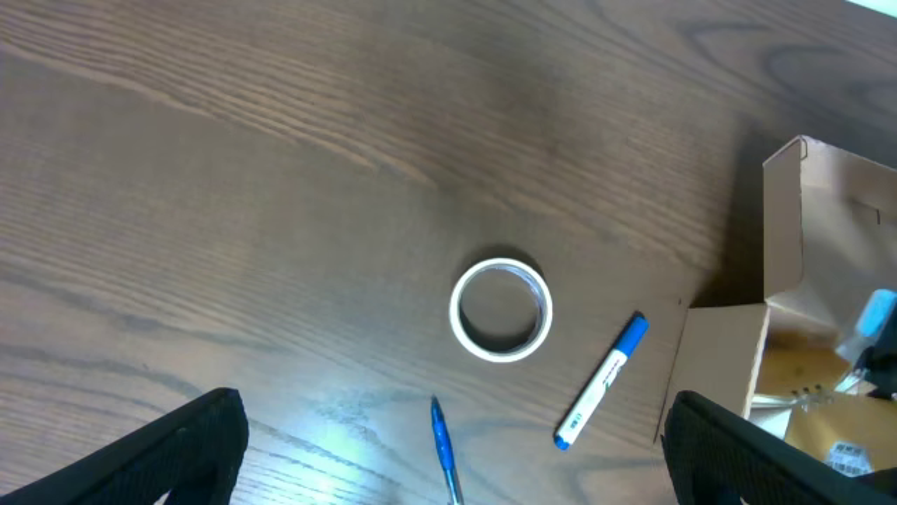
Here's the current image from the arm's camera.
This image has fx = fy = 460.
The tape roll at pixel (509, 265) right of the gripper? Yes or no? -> yes
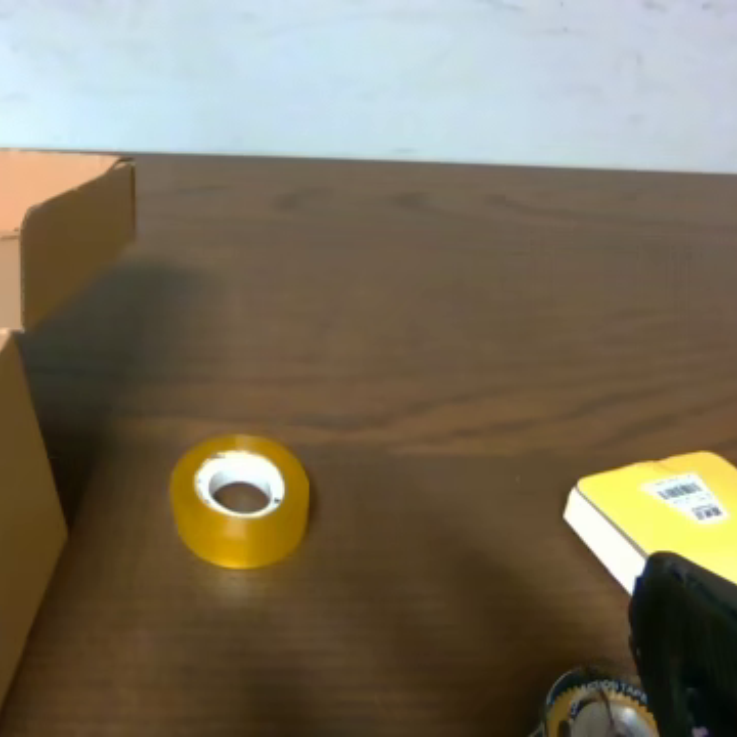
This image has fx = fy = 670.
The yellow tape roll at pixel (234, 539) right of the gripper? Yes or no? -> no
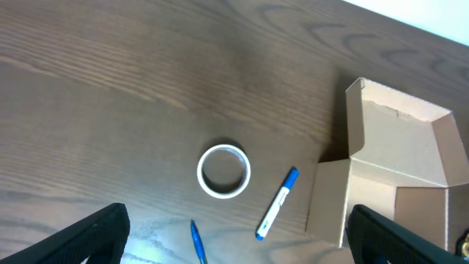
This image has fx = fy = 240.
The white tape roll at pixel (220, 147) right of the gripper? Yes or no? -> no
